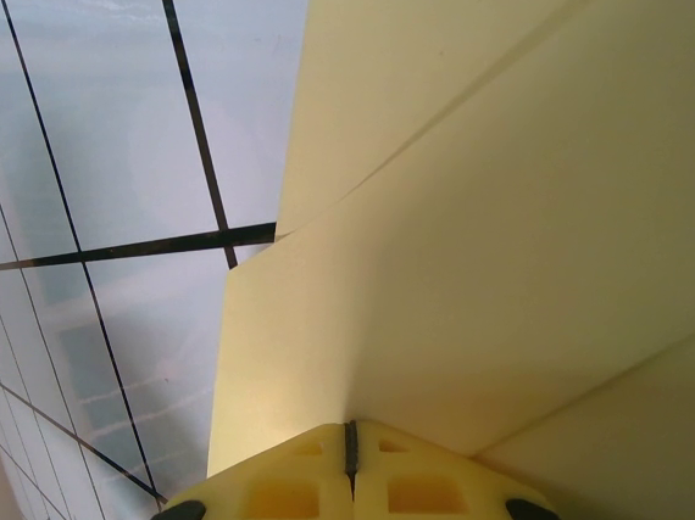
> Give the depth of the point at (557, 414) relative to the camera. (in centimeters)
6.4
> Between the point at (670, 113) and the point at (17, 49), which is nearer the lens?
point at (670, 113)
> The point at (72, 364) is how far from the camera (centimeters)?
22.5
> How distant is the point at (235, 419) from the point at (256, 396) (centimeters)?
1.6
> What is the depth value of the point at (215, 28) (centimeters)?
9.1
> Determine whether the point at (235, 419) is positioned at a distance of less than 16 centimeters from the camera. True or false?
true
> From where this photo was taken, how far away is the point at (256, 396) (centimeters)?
11.6
